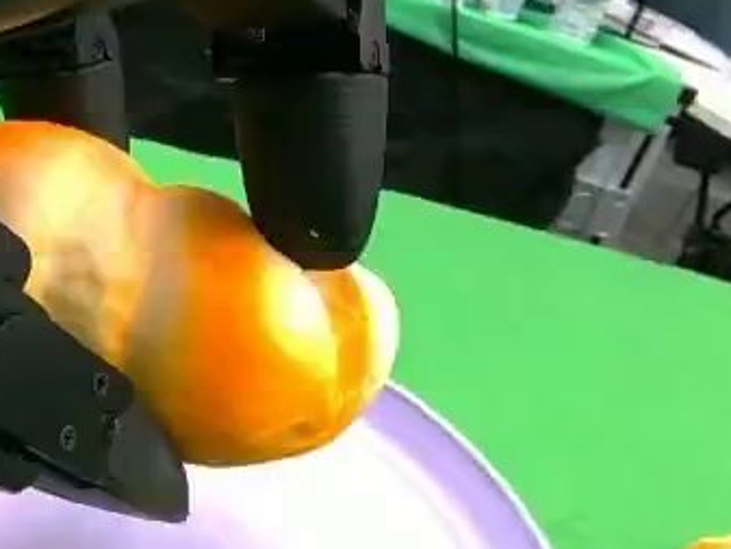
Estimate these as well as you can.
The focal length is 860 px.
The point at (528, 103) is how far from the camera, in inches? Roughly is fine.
roughly 37 inches
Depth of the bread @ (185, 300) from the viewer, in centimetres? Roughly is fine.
roughly 13 centimetres
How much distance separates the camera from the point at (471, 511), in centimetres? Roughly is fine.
roughly 29 centimetres
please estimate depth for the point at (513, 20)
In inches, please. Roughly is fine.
roughly 36 inches
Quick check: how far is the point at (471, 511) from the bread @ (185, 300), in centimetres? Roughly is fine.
roughly 19 centimetres
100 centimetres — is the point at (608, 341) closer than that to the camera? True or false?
true
